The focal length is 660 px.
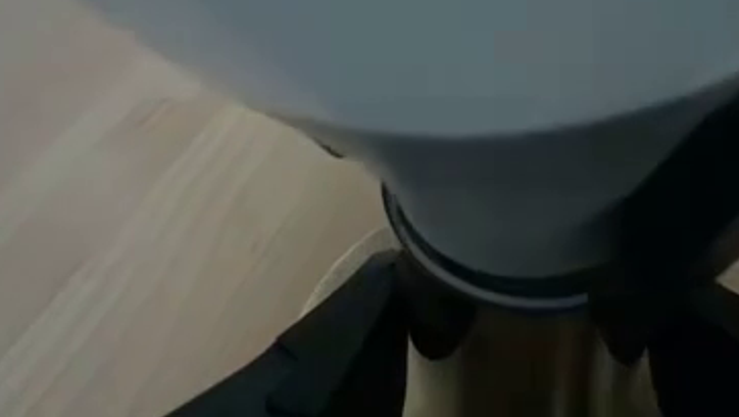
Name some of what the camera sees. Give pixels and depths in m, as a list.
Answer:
- frosted white lightbulb (482, 7): 0.044 m

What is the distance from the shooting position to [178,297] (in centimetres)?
17.7

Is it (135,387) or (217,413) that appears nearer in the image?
(217,413)

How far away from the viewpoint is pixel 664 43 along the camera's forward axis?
1.69 inches

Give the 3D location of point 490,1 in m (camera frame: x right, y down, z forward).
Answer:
(0.008, -0.014, 0.044)

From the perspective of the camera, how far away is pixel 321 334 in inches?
3.07

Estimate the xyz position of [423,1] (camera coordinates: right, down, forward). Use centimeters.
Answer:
(0.4, -1.4, 4.5)

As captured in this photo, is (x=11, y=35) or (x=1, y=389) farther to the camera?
(x=11, y=35)

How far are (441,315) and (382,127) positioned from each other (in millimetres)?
49

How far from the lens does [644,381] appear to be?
0.377 feet

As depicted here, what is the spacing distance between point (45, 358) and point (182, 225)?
0.148 feet

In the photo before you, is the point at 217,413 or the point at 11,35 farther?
the point at 11,35

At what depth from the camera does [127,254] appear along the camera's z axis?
0.621ft

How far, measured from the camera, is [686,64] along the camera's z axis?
4.3cm

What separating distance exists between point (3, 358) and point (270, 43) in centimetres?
16.0

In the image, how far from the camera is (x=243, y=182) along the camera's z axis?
19.9cm

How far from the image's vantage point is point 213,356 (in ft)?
0.539
